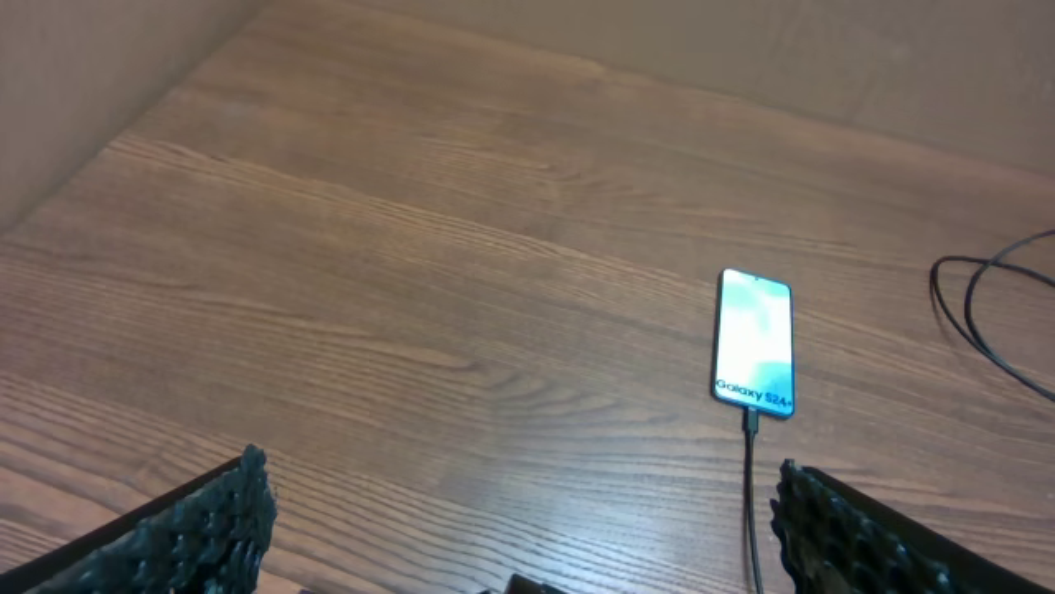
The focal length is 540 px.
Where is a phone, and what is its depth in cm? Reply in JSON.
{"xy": [752, 381], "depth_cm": 49.7}
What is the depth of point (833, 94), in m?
0.757
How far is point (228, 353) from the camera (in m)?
0.459
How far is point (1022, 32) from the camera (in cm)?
65.3
